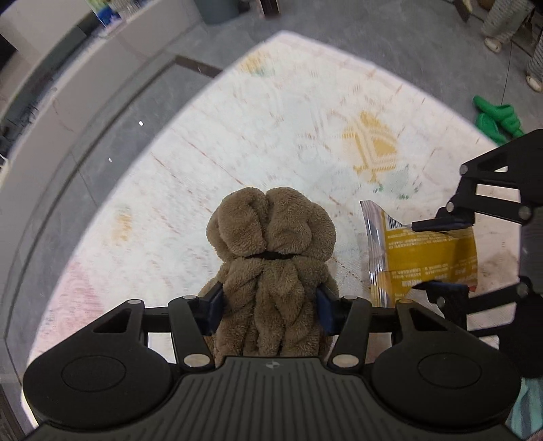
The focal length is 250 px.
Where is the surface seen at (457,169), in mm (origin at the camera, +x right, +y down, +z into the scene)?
(222, -71, 242)

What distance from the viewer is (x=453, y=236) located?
13.4 cm

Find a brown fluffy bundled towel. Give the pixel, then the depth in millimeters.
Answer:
(272, 244), 126 millimeters

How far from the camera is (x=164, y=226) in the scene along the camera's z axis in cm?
29.7

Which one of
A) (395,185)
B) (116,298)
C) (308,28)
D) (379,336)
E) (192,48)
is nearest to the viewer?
(379,336)

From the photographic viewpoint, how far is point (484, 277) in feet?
0.675

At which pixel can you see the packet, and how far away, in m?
(431,258), 0.135 m

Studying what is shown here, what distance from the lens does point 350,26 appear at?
84.2 centimetres

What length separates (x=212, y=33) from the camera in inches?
40.11

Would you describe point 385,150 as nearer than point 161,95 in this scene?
Yes

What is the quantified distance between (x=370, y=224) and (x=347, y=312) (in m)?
0.076

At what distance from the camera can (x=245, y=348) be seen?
0.123 metres

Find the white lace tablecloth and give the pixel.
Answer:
(272,112)

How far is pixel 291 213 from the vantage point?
5.03 inches

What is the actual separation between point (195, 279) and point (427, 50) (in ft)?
3.936

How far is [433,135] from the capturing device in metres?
0.257

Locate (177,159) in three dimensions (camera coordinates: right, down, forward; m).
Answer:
(-0.129, -0.093, 0.319)

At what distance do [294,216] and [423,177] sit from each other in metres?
0.207

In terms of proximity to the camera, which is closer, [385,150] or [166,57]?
[385,150]

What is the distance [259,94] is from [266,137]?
0.262 feet
